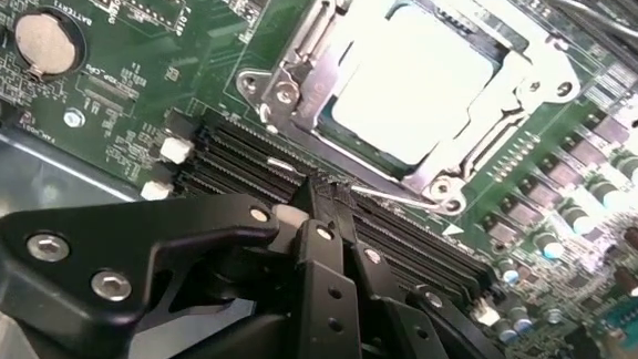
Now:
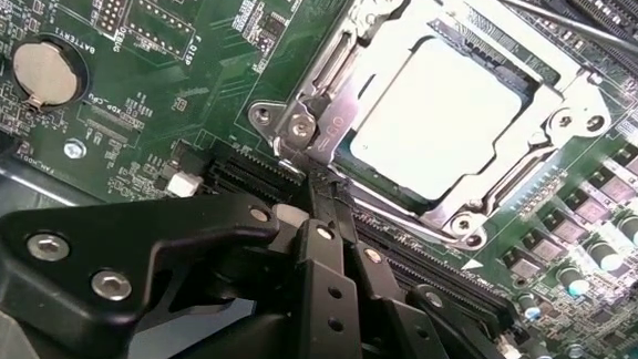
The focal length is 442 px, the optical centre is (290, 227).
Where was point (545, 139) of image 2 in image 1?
[517, 105]
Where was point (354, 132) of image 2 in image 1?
[336, 98]
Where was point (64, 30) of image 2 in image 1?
[63, 2]
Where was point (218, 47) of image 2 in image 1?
[207, 18]
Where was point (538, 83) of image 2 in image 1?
[508, 50]
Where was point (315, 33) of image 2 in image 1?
[297, 4]
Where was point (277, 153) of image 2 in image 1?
[264, 120]
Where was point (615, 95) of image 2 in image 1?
[582, 62]
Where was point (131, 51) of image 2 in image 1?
[125, 22]
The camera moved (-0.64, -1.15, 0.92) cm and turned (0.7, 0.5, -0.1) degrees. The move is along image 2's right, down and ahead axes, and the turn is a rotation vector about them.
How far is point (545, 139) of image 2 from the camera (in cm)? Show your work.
Match in image 1: (517, 105)
Lens distortion: small
Without the rotation = (517, 105) rotated by (-0.7, -0.5, 0.1) degrees = (512, 112)
Shift in x = 512 - 545 = -33 px
Pixels from centre = 512 - 290 = 222 px
Depth = (focal length · move right - pixels from centre · move ahead) / shift = (442 · (-0.64) - 222 · 0.92) / (-33) = (-282.88 - 204.24) / (-33) = -487.12 / (-33) = 14.8 cm
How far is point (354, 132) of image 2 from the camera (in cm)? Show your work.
Match in image 1: (336, 98)
Lens distortion: small
Without the rotation = (336, 98) rotated by (-0.7, -0.5, 0.1) degrees = (332, 104)
Shift in y = 104 - 132 = -28 px
Pixels from centre = 104 - 227 = -123 px
Depth = (focal length · move down - pixels from centre · move ahead) / shift = (442 · (-1.15) - (-123) · 0.92) / (-28) = (-508.3 - (-113.16)) / (-28) = -395.14 / (-28) = 14.1 cm
